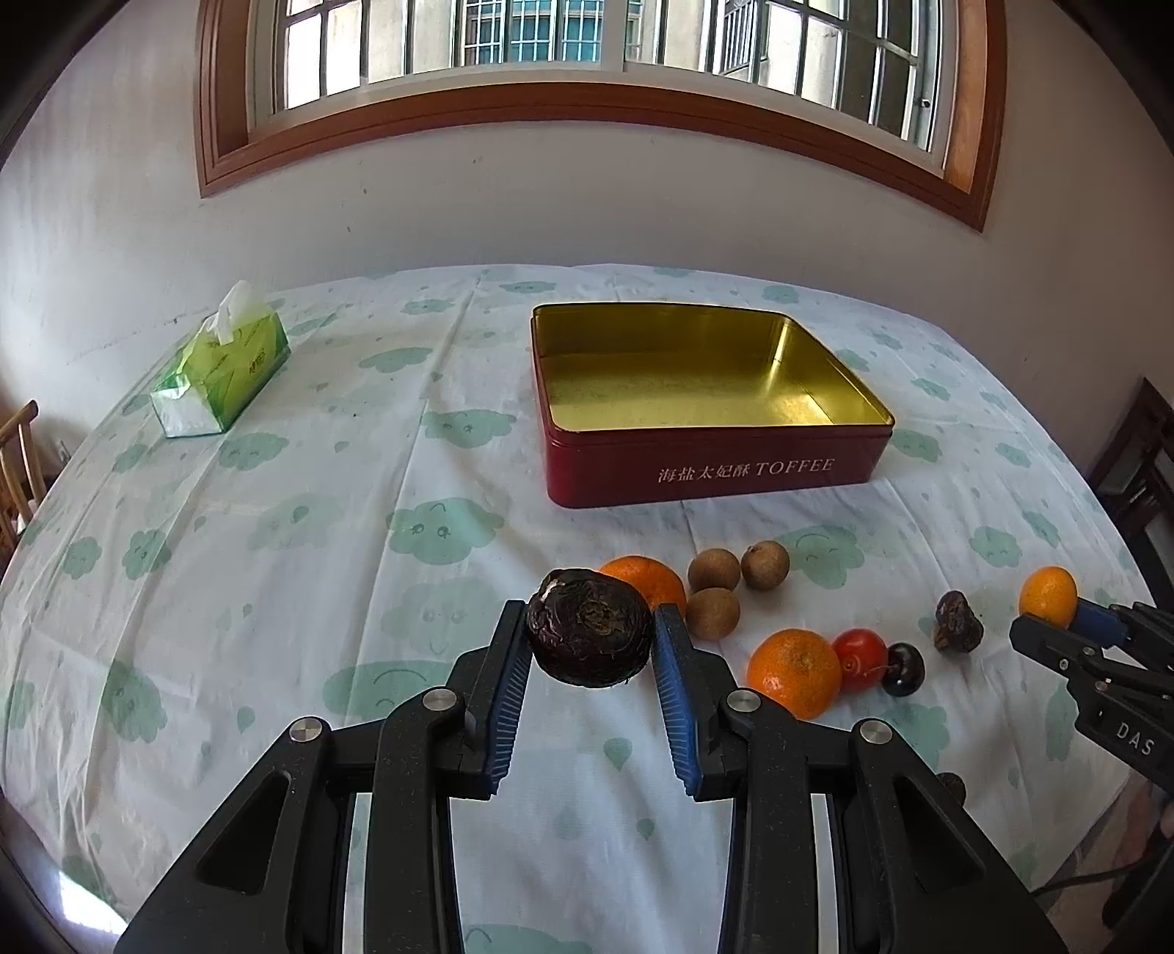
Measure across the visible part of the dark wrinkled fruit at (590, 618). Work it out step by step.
Real span ~ 3.0 cm
Edges: (590, 570), (590, 687)
Span in pixels = 687 - 570 = 117 px
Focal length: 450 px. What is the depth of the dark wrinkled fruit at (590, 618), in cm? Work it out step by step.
Depth = focal length * real span / span in pixels = 450 * 3.0 / 117 = 11.5 cm
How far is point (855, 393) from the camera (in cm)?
29.3
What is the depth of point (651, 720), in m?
0.170
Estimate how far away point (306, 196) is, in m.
0.531
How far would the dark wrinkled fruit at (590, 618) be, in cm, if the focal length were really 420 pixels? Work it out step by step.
Depth = focal length * real span / span in pixels = 420 * 3.0 / 117 = 10.8 cm
